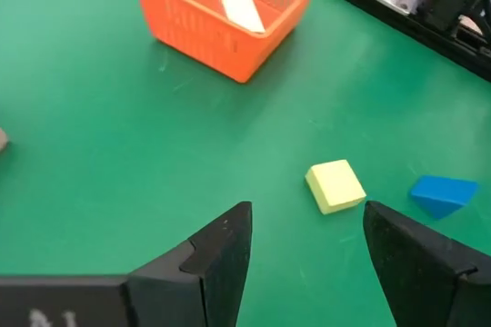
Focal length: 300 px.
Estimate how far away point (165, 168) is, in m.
0.185
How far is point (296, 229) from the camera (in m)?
0.187
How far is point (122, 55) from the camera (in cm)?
22.3
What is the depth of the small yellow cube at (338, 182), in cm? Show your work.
Real size ≈ 3.3 cm
Opposite edges: (312, 195), (356, 175)
Size in pixels = √((356 − 312)² + (195 − 175)²) = 48 px
Depth = focal length × real size ÷ size in pixels = 300 × 3.3 ÷ 48 = 20.6 cm
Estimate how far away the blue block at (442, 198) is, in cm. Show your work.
Real size ≈ 3.1 cm
Opposite edges: (440, 218), (445, 178)
Size in pixels = √((445 − 440)² + (218 − 178)²) = 40 px
Depth = focal length × real size ÷ size in pixels = 300 × 3.1 ÷ 40 = 23.2 cm
